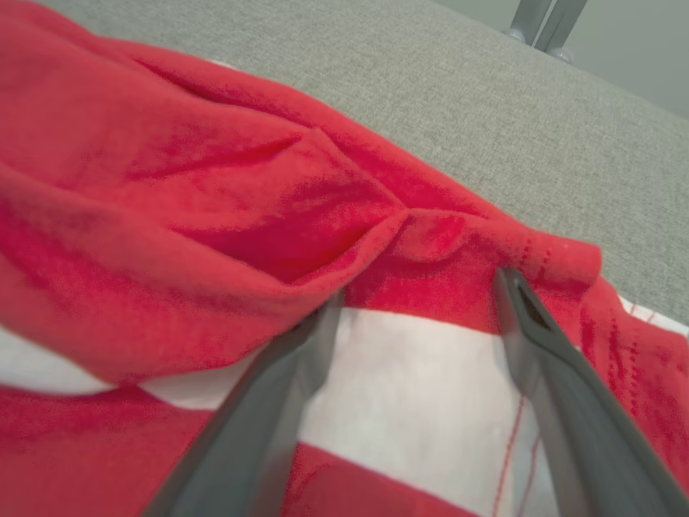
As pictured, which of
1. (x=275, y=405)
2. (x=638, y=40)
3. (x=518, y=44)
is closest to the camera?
(x=275, y=405)

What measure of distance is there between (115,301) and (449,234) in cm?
7.3

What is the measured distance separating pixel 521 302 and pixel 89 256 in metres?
0.090

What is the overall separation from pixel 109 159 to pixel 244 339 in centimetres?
4.5

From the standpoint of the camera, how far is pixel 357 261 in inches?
3.30

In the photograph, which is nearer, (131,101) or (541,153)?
(131,101)

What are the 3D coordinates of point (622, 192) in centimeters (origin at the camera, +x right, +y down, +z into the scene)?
(12.7, -3.0, 15.8)

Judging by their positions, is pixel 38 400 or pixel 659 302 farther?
pixel 659 302

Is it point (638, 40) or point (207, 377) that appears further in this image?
point (638, 40)

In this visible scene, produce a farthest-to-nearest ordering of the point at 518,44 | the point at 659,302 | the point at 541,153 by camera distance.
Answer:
the point at 518,44
the point at 541,153
the point at 659,302

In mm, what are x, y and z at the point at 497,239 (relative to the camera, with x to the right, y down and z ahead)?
(38, -5, 91)

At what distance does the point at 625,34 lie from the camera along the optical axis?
0.402 m

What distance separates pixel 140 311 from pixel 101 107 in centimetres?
4.2

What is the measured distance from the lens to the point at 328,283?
81mm

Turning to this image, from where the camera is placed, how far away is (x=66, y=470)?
83 millimetres

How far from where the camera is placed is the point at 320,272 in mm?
86

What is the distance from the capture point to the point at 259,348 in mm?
85

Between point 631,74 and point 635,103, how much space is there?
0.318 meters

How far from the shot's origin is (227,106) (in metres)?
0.085

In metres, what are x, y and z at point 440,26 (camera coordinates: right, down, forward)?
(0.057, -0.140, 0.221)

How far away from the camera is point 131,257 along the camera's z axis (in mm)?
78

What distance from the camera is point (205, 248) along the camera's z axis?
0.262 feet

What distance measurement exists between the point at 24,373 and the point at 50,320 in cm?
1.3
